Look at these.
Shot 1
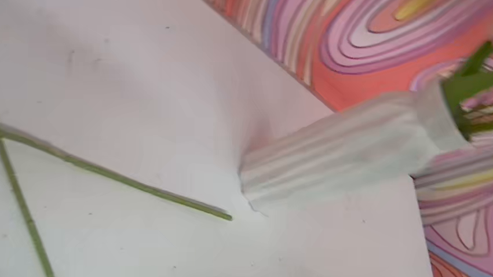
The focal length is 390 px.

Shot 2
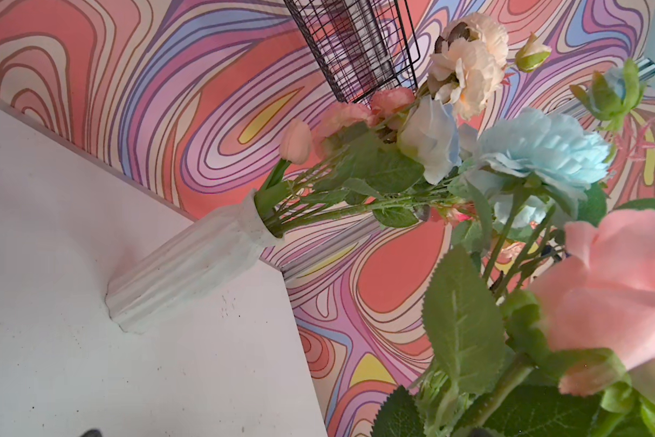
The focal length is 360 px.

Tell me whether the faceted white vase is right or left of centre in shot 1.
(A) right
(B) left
A

